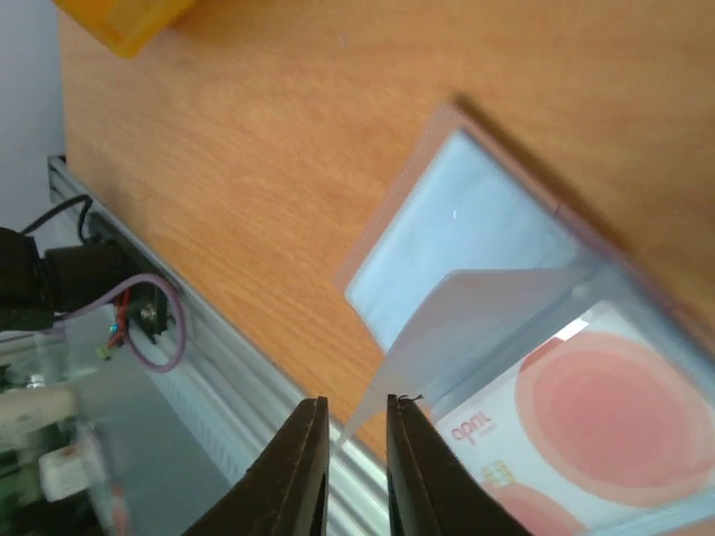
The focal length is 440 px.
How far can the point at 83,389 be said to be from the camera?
0.690 m

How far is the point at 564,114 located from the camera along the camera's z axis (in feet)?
0.454

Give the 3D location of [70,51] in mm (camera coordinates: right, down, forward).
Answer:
(-324, -243, 496)

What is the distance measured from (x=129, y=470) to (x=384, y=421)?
1.656ft

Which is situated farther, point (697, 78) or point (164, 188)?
point (164, 188)

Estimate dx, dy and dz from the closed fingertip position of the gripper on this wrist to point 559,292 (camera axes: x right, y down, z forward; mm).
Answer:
(67, -25, 49)

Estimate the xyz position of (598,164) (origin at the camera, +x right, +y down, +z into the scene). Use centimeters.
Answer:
(7.5, -3.1, 13.4)

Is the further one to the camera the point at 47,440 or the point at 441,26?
the point at 47,440

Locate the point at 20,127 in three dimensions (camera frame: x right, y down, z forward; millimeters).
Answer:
(-455, -187, 592)

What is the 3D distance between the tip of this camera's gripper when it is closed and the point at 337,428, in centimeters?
16.2

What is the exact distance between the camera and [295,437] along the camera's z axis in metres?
0.073

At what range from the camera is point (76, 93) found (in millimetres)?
502

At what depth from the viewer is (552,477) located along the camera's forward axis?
157 millimetres

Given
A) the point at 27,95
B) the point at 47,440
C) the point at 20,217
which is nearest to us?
the point at 27,95

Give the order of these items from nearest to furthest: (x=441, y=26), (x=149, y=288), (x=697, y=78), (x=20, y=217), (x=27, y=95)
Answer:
(x=697, y=78) → (x=441, y=26) → (x=149, y=288) → (x=27, y=95) → (x=20, y=217)

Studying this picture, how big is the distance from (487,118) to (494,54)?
0.071 feet

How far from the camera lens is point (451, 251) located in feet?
0.567

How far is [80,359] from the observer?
26.51 inches

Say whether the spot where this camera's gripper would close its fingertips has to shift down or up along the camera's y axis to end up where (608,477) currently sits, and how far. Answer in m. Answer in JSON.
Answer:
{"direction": "down", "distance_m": 0.037}

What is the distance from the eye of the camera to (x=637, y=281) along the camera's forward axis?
13.0cm

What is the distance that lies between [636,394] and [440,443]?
0.100 m

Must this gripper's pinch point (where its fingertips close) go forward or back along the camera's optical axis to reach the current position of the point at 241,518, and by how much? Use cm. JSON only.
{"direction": "back", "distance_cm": 4.4}

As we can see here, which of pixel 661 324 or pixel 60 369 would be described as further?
pixel 60 369

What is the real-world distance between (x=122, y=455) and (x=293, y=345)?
1.537ft

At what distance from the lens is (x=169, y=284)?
379mm

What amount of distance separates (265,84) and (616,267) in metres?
0.201

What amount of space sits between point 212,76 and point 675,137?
0.261m
